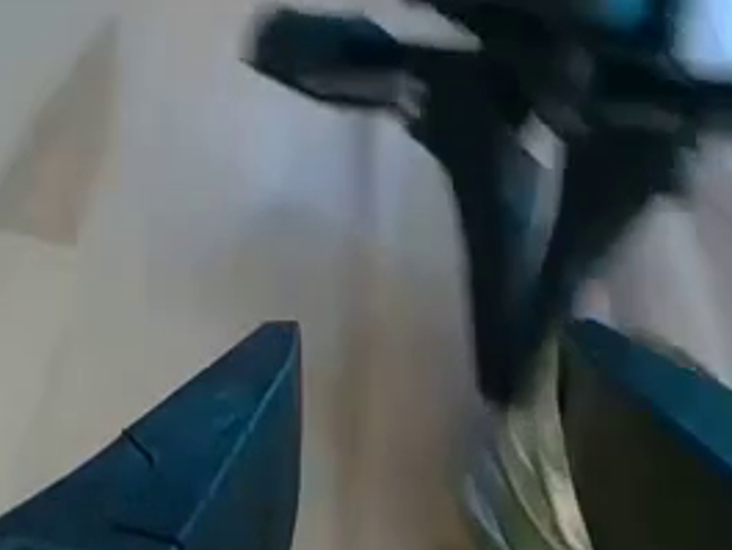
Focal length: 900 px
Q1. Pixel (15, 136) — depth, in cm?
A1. Pixel (15, 136) sits about 28.9 cm away.

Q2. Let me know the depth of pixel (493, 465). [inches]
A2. It's about 10.6 in away.

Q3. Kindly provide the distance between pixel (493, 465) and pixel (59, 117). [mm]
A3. roughly 181 mm

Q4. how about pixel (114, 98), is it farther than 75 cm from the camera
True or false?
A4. false

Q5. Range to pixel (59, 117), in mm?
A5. Estimated at 300 mm.

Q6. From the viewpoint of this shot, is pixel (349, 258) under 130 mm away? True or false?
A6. false

